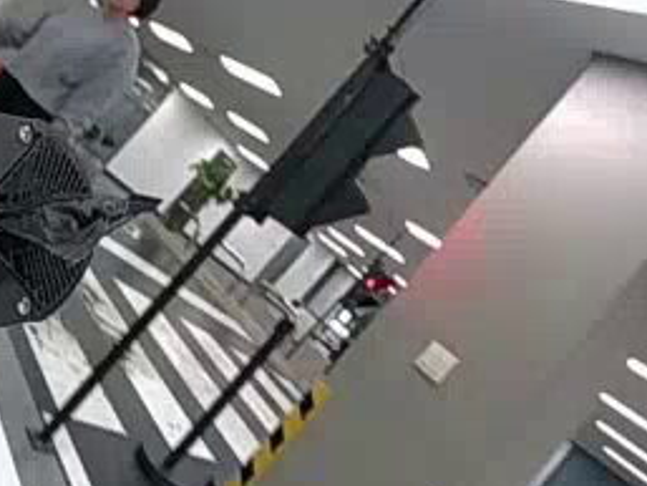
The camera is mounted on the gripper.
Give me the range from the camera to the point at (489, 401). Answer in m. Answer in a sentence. The estimated depth of the point at (489, 401) from the camera is 2.05 metres.
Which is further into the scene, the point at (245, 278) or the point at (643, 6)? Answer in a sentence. Looking at the point at (245, 278) and the point at (643, 6), the one further back is the point at (245, 278).
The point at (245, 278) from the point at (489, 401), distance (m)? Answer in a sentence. The real-world distance between the point at (245, 278) and the point at (489, 401) is approximately 7.39 metres.
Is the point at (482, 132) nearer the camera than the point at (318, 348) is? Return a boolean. true
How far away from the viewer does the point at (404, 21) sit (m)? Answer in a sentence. The distance from the camera to the point at (404, 21) is 2.03 metres.
